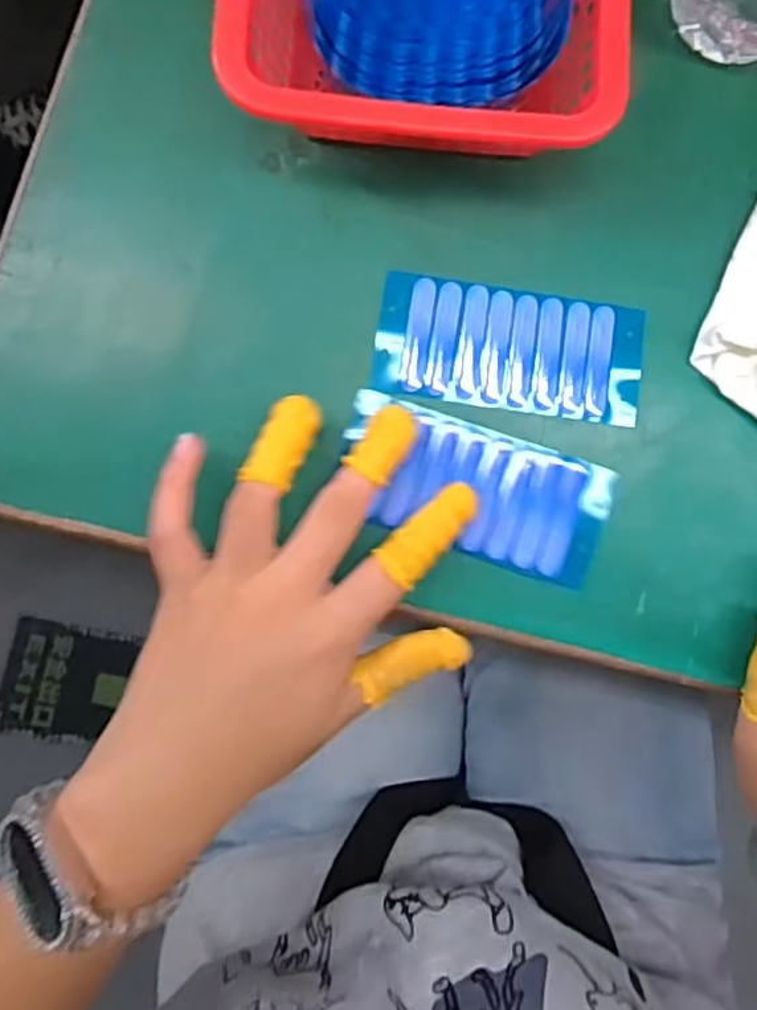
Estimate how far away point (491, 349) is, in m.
0.342
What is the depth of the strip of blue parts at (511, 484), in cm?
33.3
